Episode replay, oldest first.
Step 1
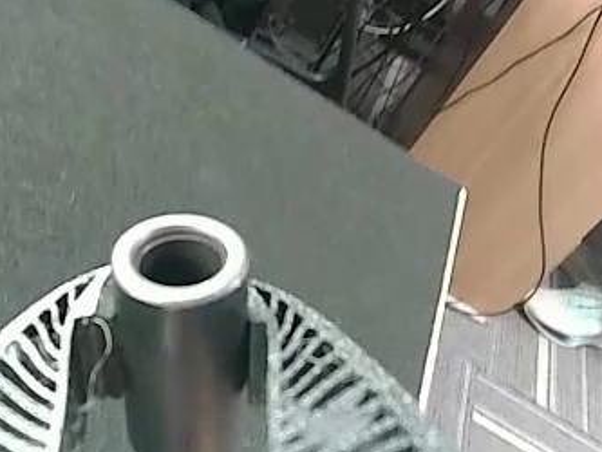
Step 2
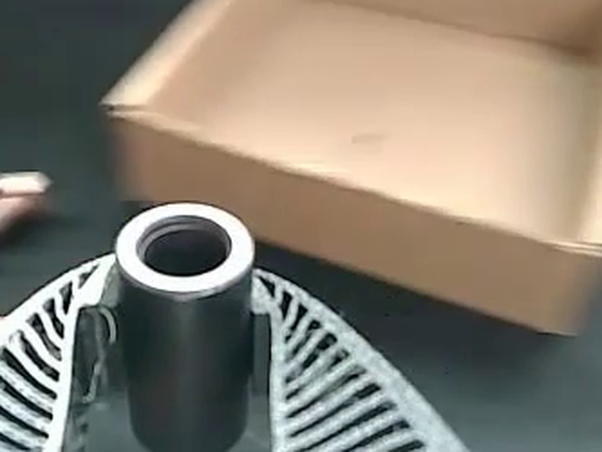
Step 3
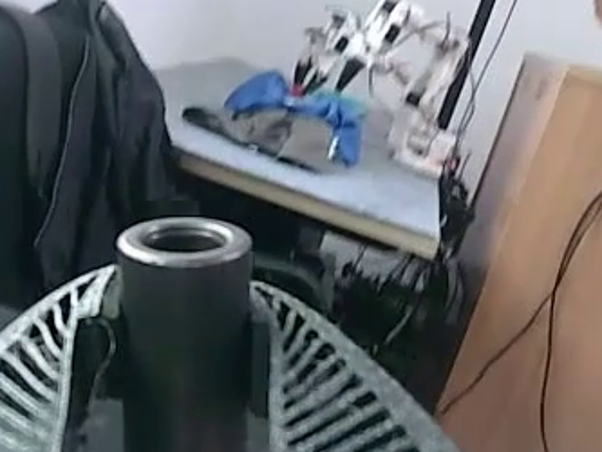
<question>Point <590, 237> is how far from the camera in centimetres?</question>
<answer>The picture puts point <590, 237> at a depth of 107.5 cm.</answer>
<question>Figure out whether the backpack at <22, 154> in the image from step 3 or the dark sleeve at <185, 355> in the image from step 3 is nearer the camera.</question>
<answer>Of the two, the dark sleeve at <185, 355> in the image from step 3 and the backpack at <22, 154> in the image from step 3, the one nearest the camera is the dark sleeve.</answer>
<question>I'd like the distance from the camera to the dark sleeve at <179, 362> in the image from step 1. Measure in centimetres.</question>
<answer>The estimated depth of the dark sleeve at <179, 362> in the image from step 1 from the camera is 11.7 cm.</answer>
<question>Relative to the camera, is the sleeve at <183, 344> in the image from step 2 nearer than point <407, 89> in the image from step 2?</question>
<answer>yes</answer>
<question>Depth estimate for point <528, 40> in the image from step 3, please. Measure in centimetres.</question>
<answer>In camera coordinates, point <528, 40> in the image from step 3 has a depth of 187.1 cm.</answer>
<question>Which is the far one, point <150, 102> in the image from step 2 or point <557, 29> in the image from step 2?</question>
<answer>Between point <150, 102> in the image from step 2 and point <557, 29> in the image from step 2, the object deeper in the scene is point <557, 29> in the image from step 2.</answer>
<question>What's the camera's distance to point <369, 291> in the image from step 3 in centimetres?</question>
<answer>The range from the camera to point <369, 291> in the image from step 3 is 132.3 cm.</answer>
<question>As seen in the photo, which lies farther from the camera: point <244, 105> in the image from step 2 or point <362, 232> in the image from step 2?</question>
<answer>For point <244, 105> in the image from step 2 versus point <362, 232> in the image from step 2, the deeper object is point <244, 105> in the image from step 2.</answer>
